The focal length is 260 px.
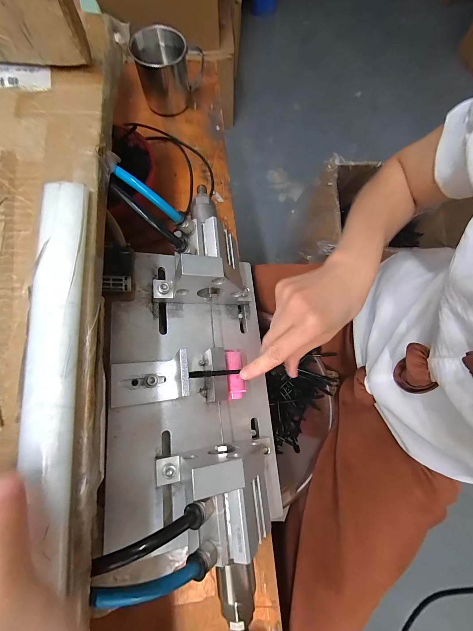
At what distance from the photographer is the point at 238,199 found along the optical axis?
1308mm

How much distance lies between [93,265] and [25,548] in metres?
0.15

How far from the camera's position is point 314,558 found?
1.086ft

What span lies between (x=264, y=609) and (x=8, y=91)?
0.51 meters

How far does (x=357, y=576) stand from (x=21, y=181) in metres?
0.53

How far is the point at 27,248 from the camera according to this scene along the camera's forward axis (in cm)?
17.7

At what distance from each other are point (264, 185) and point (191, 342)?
1.21 m

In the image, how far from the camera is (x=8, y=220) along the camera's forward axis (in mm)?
182

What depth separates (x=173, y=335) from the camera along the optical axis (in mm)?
267

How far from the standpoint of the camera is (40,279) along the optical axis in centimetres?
16.0

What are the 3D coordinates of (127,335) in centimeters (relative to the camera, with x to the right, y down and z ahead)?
(-10.6, 1.9, 25.1)

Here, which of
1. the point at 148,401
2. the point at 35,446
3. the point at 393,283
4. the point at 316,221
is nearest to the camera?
the point at 35,446

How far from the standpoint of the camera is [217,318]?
0.29 m

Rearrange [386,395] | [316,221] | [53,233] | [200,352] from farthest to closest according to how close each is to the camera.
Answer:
[316,221] > [386,395] > [200,352] > [53,233]

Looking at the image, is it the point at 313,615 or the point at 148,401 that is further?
the point at 313,615

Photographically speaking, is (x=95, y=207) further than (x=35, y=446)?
Yes

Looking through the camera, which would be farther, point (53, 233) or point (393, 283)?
point (393, 283)

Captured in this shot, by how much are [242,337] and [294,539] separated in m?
0.31

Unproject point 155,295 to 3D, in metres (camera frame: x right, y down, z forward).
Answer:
(-0.082, -0.020, 0.262)

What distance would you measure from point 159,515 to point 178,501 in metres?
0.02

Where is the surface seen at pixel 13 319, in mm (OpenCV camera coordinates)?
(-142, 2, 165)

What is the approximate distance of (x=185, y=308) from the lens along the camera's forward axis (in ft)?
0.92

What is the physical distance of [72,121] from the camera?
0.21 meters
